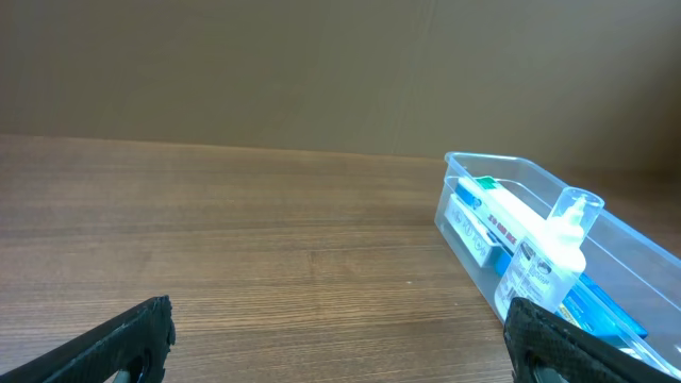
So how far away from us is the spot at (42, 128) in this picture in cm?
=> 53.2
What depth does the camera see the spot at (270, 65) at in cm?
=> 54.7
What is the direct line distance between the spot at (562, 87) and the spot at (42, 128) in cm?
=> 90.3
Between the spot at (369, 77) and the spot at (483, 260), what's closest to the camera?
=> spot at (483, 260)
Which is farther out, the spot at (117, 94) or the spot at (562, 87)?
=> spot at (562, 87)
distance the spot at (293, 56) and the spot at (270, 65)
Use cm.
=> 3.8
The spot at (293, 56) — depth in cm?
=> 54.6
